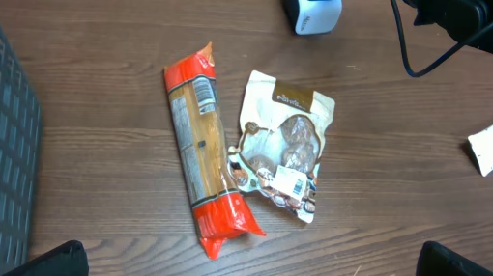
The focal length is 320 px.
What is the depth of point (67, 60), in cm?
49.6
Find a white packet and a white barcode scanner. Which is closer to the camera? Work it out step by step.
White packet: at (287, 111), depth ≈ 50.3 cm
White barcode scanner: at (313, 1), depth ≈ 56.3 cm
Comparison: 50.3 < 56.3
Answer: white packet
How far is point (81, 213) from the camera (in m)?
0.409
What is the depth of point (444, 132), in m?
0.577
